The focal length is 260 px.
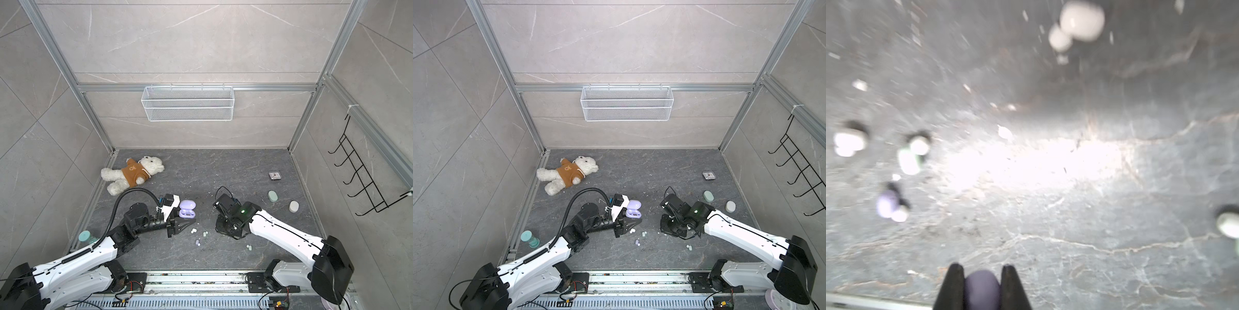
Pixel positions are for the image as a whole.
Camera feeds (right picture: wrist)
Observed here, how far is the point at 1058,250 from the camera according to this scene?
0.664 ft

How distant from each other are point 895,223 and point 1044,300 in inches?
5.40

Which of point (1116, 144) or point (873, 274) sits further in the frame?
point (873, 274)

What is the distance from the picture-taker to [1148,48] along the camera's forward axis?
5.80 inches

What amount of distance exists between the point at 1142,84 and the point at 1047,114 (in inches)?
2.11

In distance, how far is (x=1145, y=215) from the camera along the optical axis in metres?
0.185

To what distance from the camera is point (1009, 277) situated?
8.7 centimetres

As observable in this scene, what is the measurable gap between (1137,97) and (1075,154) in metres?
0.047

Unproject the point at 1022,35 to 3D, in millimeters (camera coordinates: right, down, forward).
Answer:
(-7, -66, 149)

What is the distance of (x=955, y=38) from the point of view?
0.152 meters

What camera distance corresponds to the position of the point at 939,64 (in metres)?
0.158

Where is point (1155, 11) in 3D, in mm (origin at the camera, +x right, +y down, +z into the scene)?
(61, -69, 140)

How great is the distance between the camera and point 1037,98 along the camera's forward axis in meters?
0.162

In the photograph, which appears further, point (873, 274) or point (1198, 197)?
point (873, 274)

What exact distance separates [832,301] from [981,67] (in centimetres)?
30.2

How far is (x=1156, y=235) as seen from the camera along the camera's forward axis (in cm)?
18.9

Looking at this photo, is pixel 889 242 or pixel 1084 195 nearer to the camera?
pixel 1084 195
